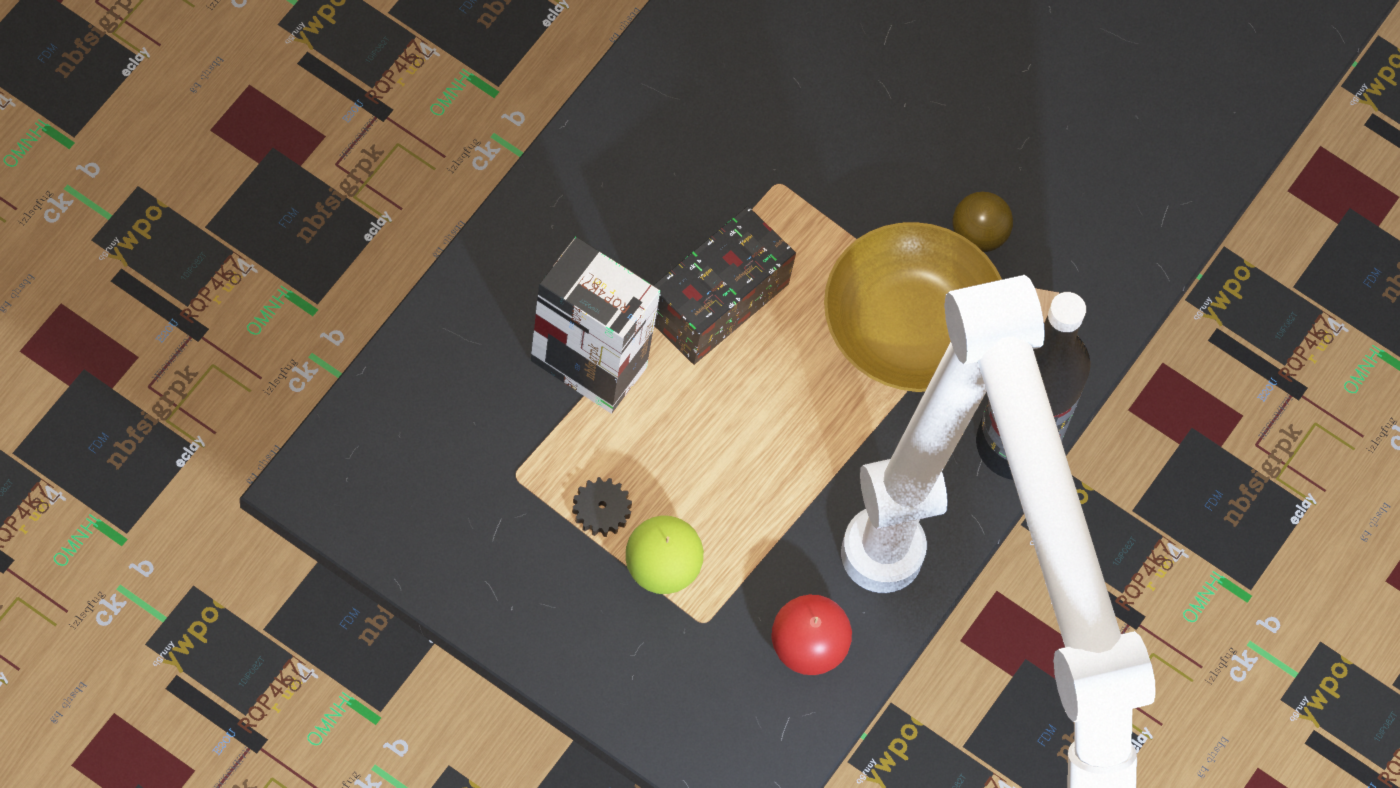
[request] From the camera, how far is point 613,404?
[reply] 12.9ft.
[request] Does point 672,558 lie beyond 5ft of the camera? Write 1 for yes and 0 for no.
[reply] 1
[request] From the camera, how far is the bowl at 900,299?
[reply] 13.1ft.
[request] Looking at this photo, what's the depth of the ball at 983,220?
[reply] 13.1ft.
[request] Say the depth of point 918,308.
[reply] 13.1ft.
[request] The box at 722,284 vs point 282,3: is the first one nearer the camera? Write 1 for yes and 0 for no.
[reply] 1
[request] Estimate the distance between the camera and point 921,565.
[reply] 12.8ft.
